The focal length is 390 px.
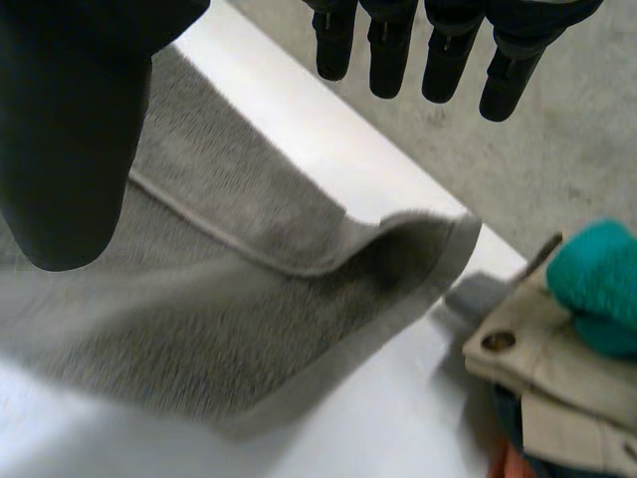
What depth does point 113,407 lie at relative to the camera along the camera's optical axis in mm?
158

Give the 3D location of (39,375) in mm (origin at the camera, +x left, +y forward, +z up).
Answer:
(108, 153, -55)

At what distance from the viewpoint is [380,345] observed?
25.3 cm

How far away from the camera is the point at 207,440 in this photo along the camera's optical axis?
16.8 centimetres

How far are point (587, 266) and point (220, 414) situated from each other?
17.9cm

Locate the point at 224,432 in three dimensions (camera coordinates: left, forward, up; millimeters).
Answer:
(40, 174, -88)

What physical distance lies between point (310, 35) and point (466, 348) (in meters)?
0.508

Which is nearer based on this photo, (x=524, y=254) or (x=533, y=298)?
(x=533, y=298)

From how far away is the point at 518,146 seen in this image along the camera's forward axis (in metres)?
0.513

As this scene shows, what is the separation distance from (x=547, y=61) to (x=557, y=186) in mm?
156

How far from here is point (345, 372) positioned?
22.9 centimetres

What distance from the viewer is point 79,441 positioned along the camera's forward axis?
146 millimetres

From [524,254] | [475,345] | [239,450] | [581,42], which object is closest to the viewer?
[239,450]

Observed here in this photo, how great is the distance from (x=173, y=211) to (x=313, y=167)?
0.215 metres

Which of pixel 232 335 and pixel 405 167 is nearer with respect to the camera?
pixel 232 335

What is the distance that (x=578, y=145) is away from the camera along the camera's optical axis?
481mm

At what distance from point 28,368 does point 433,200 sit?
1.501 feet

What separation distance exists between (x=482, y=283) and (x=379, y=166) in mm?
242

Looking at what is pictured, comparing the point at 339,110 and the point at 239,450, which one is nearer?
the point at 239,450

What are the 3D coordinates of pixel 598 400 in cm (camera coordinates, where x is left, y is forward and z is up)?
(-13.4, 18.3, -7.8)

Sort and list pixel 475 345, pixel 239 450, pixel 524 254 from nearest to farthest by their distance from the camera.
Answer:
pixel 239 450 < pixel 475 345 < pixel 524 254

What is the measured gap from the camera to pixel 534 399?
0.198 m

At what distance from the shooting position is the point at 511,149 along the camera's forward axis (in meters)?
0.519
